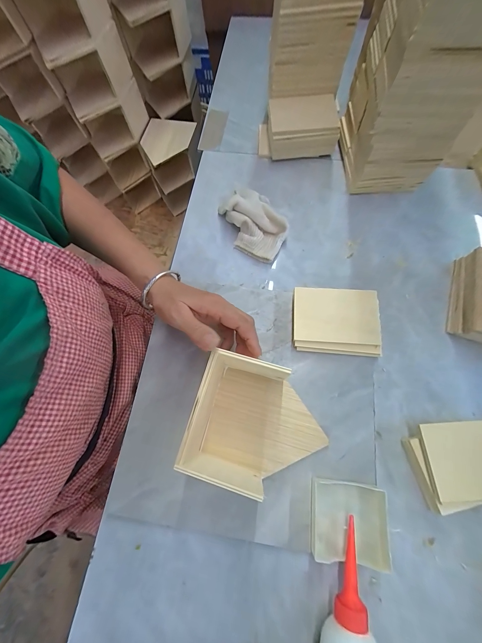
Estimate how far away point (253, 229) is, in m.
0.36
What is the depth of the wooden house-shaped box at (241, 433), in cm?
26.8
